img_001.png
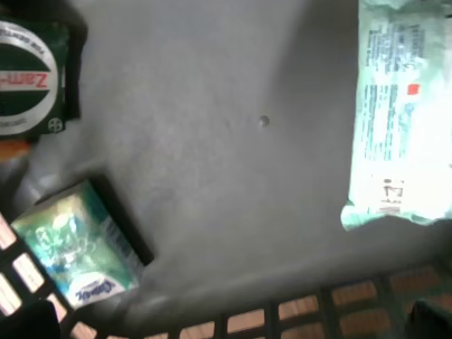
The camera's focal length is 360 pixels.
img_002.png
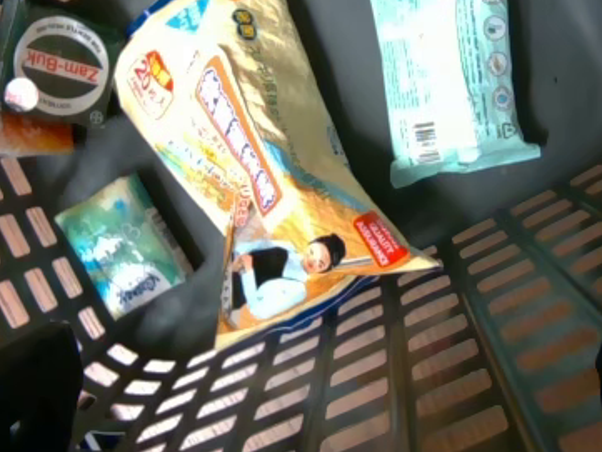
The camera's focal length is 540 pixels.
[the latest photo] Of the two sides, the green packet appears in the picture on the right.
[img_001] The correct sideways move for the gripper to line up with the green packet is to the right.
